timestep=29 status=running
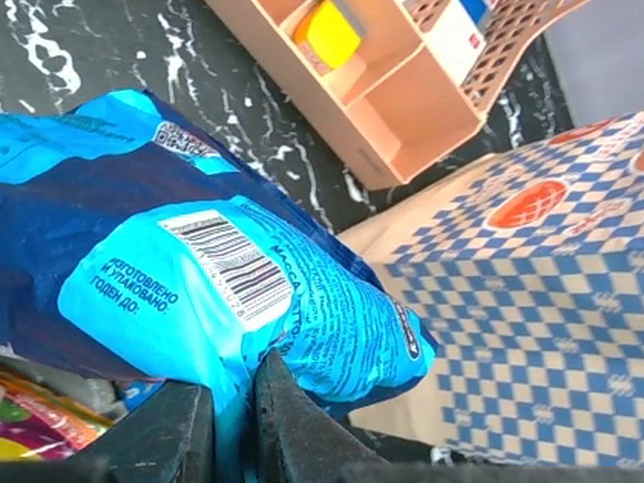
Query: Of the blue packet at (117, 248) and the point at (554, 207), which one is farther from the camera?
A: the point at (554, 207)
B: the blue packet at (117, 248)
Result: A: the point at (554, 207)
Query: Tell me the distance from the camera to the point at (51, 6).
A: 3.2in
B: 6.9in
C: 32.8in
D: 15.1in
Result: D: 15.1in
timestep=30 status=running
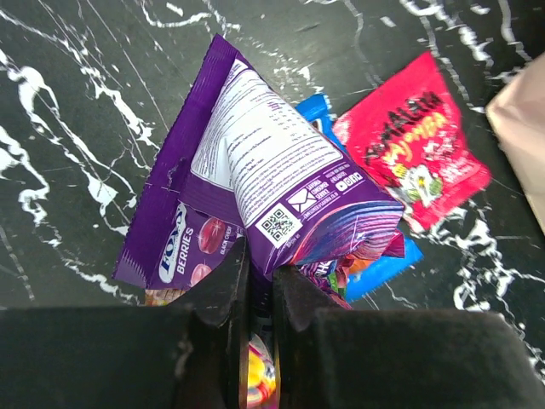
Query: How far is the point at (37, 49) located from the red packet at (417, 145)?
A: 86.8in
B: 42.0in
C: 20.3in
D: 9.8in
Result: D: 9.8in
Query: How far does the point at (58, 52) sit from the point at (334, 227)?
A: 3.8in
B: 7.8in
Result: B: 7.8in
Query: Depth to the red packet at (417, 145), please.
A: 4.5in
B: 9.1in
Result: B: 9.1in
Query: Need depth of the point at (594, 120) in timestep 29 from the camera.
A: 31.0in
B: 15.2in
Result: A: 31.0in
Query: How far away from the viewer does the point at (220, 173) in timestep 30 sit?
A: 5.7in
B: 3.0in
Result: A: 5.7in
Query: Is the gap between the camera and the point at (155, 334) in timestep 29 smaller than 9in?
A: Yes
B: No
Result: A: Yes
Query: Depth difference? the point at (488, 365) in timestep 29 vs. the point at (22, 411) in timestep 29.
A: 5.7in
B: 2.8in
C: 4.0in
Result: B: 2.8in
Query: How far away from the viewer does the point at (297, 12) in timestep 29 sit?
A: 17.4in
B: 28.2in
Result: A: 17.4in
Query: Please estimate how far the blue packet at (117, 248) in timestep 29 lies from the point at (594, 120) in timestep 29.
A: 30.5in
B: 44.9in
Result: A: 30.5in
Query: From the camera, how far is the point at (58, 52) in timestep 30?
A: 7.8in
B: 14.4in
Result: A: 7.8in
